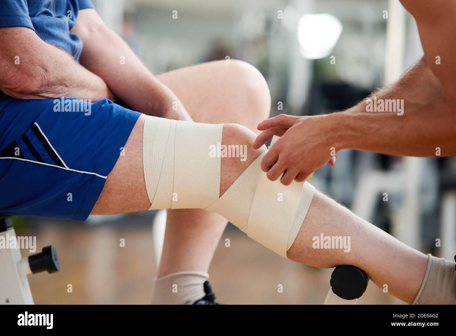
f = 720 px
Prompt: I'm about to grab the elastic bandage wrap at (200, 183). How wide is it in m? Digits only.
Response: 0.16

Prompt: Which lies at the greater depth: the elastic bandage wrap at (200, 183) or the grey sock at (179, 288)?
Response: grey sock

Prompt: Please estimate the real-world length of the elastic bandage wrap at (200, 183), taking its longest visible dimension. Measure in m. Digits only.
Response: 0.28

